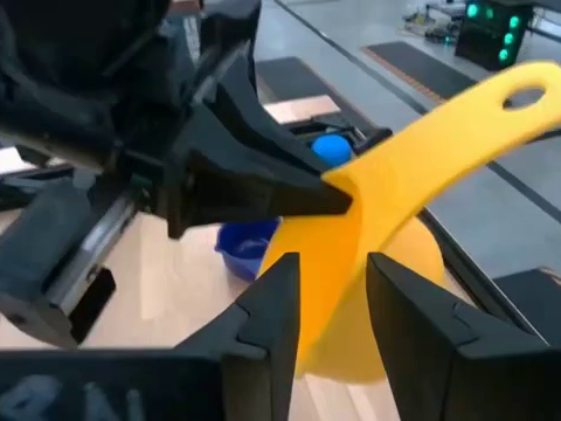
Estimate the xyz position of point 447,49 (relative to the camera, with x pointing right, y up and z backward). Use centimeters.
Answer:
(153.9, 148.2, -341.1)

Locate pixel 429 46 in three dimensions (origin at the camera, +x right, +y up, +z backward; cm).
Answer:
(140.1, 154.1, -348.1)

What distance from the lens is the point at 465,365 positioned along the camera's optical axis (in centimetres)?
5.5

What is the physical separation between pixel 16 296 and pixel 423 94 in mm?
2983

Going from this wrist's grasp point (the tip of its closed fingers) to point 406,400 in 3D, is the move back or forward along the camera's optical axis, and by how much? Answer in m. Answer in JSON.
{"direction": "back", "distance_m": 0.030}

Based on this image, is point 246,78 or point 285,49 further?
point 285,49

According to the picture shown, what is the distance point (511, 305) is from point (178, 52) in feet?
1.23

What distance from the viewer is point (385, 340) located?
0.297ft

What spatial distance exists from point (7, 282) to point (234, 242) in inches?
12.71

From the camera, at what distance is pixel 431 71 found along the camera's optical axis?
119.50 inches

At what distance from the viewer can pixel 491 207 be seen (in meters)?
1.77

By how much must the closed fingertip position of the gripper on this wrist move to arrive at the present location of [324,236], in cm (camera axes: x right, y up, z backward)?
(0.2, 0.8, -4.4)

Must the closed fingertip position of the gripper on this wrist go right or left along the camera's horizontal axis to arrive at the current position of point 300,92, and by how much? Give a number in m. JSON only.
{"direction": "right", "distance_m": 0.138}

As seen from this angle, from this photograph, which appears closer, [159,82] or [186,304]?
[159,82]

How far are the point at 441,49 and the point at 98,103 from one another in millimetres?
3903

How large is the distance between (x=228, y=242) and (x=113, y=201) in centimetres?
28.6

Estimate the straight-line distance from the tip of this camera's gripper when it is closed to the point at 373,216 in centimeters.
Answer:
3.0

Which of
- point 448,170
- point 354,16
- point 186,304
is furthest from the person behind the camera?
point 354,16

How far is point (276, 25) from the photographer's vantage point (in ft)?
13.54

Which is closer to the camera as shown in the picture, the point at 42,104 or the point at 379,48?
the point at 42,104

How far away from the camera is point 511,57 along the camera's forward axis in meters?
3.06

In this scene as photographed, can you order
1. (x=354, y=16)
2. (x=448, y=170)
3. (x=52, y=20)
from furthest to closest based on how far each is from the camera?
(x=354, y=16), (x=52, y=20), (x=448, y=170)

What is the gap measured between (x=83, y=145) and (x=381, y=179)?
11.1 centimetres

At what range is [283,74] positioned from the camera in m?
3.05

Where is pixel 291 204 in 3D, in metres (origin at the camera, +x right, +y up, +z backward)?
(0.005, 0.003, -0.160)

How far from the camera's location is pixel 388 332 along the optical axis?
0.09 metres

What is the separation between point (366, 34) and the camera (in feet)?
12.53
